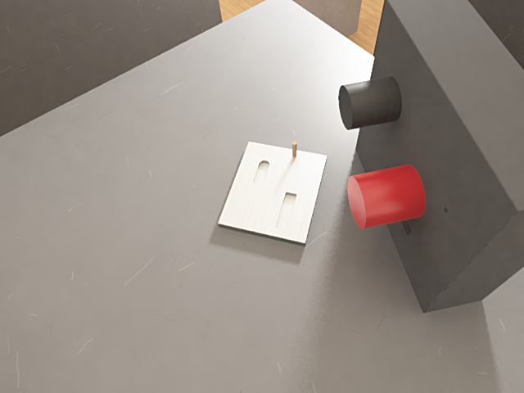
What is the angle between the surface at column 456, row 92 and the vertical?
90 deg
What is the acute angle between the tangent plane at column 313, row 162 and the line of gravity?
90 deg
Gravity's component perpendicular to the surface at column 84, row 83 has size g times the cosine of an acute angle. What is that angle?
90 deg
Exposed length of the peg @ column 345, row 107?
0.040 m
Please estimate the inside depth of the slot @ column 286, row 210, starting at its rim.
0.005 m
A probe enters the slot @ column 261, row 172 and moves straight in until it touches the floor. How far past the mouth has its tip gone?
0.005 m
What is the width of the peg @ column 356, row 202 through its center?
0.044 m
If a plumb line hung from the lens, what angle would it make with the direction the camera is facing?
32 deg
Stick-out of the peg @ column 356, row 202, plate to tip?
0.048 m
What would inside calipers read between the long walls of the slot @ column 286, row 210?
0.012 m
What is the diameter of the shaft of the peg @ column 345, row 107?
0.037 m
